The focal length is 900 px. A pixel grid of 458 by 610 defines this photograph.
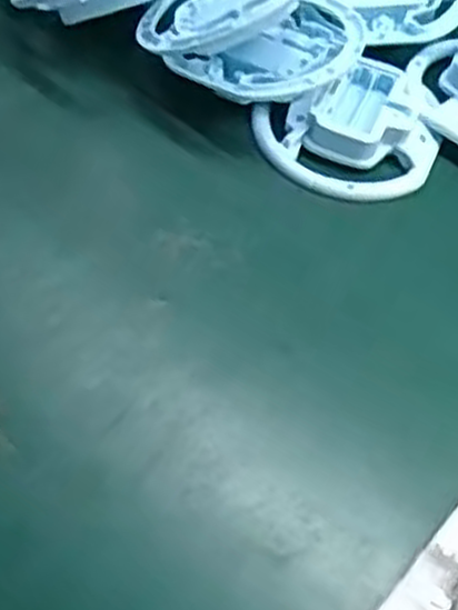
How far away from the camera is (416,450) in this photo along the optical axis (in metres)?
0.37

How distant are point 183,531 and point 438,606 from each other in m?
0.10

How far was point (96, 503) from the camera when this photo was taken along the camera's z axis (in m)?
0.35

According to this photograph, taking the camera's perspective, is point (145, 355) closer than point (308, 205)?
Yes

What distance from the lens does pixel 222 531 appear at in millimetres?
346

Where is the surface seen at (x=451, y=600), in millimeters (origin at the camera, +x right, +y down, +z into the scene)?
(81, 107, 324)

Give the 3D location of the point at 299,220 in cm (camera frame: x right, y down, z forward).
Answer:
(3.5, -4.1, 44.0)

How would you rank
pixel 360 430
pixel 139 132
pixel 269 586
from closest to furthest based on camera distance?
pixel 269 586 → pixel 360 430 → pixel 139 132

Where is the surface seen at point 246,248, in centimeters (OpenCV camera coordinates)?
(0.8, -2.7, 42.7)

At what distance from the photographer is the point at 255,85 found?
0.46m

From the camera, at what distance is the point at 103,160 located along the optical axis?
46.0cm

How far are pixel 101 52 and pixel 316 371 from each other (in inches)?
9.29

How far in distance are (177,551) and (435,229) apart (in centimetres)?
20.7

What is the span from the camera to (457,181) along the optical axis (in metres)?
0.47

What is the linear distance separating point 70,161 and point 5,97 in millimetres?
62

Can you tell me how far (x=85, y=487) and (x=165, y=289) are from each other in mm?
99

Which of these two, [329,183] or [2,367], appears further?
[329,183]

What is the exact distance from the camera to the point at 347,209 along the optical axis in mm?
449

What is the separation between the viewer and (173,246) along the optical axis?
1.387ft

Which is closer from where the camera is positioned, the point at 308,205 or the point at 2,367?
the point at 2,367

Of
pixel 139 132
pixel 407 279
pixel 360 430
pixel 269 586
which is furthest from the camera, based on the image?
pixel 139 132

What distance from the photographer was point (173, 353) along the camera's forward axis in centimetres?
39.0

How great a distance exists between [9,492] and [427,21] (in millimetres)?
349
